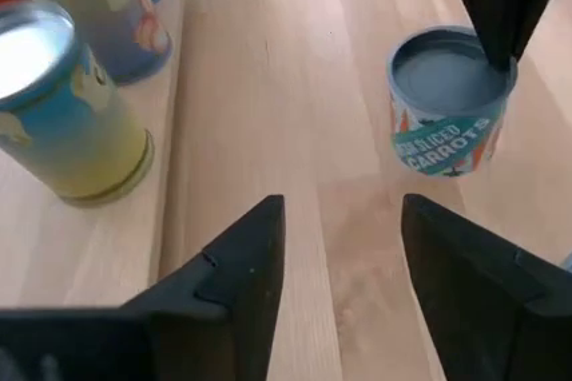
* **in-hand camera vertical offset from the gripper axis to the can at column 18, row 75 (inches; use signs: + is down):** -0.7
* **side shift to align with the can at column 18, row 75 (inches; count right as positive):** -5.7
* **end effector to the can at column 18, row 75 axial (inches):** 3.8
